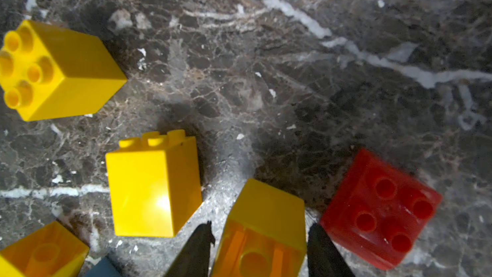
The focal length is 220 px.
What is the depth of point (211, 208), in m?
0.133
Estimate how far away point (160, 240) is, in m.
0.142
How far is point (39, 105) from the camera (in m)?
0.103
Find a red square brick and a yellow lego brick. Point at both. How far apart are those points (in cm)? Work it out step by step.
Red square brick: at (380, 208), depth ≈ 9.8 cm
Yellow lego brick: at (266, 212), depth ≈ 9.7 cm
Offset in the image plane ≈ 5.1 cm
Depth offset = 9.8 - 9.7 = 0.1 cm
Distance = √(offset in the image plane² + depth offset²) = √(5.1² + 0.1²) = 5.1 cm
